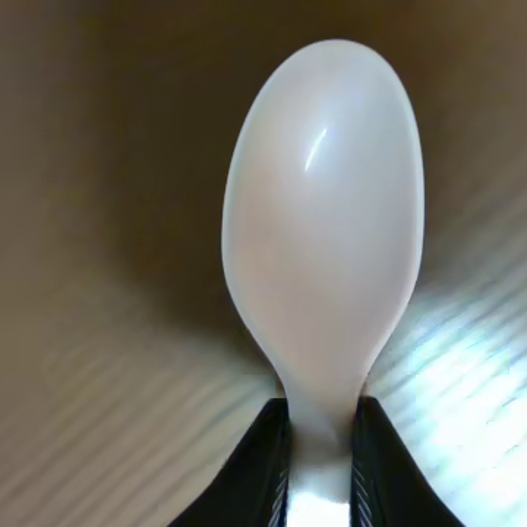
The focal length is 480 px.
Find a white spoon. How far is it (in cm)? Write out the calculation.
Pixel: (324, 195)
Edges: (225, 277), (412, 288)
Size in the image = √((412 − 225)² + (288 − 277)²) = 187 px
Physical size ≈ 3.4 cm
Distance from the camera = focal length × physical size ÷ size in the image = 480 × 3.4 ÷ 187 = 8.7 cm
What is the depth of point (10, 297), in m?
0.10
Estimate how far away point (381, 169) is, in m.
0.08
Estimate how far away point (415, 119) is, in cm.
8.3
